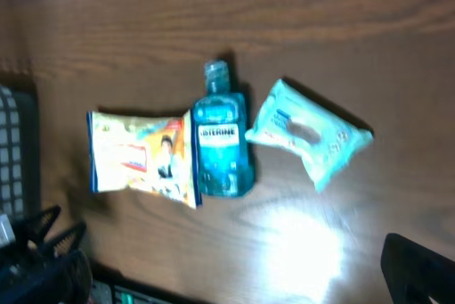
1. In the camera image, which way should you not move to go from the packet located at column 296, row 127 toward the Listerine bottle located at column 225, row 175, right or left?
right
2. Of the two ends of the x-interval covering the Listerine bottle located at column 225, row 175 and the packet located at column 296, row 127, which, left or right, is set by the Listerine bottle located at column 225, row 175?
left
